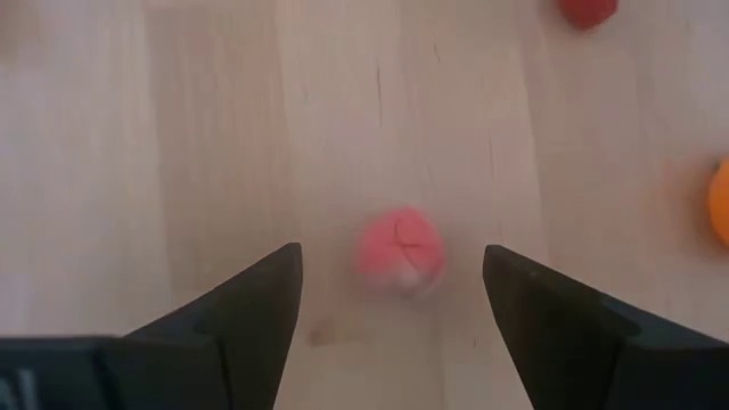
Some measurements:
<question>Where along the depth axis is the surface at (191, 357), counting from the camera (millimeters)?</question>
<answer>Around 48 millimeters.</answer>
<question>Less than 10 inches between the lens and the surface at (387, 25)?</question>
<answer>yes</answer>
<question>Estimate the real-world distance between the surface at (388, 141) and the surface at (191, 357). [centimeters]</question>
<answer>It comes to 10.8 centimeters.</answer>
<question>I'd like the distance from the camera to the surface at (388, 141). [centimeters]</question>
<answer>Its depth is about 14.2 centimeters.</answer>
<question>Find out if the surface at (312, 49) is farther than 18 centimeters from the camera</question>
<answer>no</answer>
